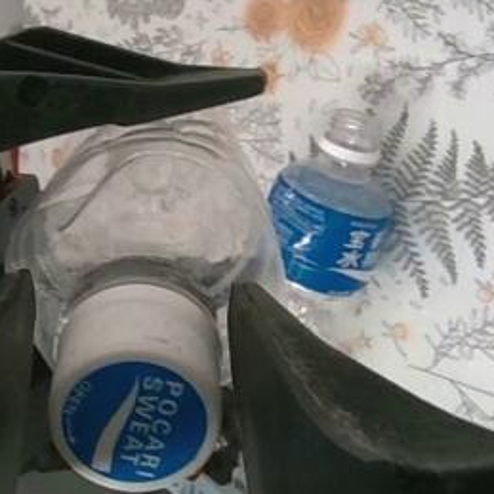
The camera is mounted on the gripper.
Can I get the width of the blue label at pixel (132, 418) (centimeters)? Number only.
2.4
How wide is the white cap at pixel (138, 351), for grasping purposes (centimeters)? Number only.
2.7
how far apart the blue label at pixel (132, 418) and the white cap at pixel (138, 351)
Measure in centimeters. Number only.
1.2
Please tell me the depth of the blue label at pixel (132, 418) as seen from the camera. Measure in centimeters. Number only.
12.3
